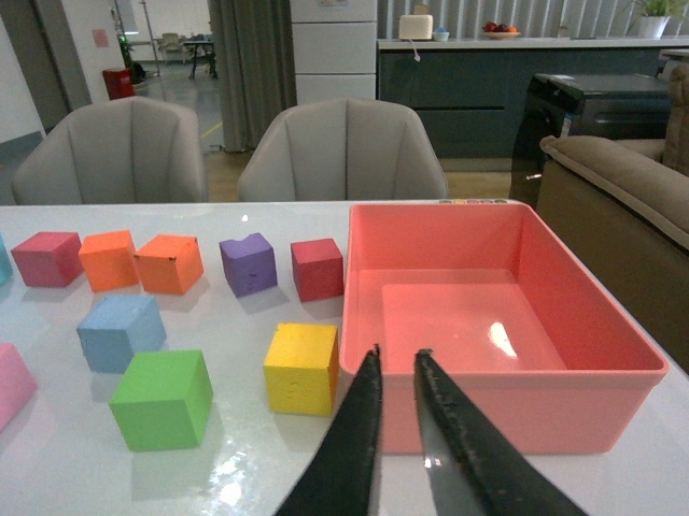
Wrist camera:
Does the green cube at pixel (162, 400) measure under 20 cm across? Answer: yep
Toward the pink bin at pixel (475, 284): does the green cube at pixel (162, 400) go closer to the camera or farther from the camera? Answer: farther
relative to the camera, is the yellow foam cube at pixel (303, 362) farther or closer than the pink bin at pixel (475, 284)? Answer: closer
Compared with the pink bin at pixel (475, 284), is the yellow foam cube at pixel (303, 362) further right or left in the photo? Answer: left
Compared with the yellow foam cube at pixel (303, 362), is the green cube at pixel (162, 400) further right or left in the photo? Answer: left
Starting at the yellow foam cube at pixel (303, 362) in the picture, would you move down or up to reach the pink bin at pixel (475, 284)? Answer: up
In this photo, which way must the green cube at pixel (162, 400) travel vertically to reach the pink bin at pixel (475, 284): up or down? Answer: up
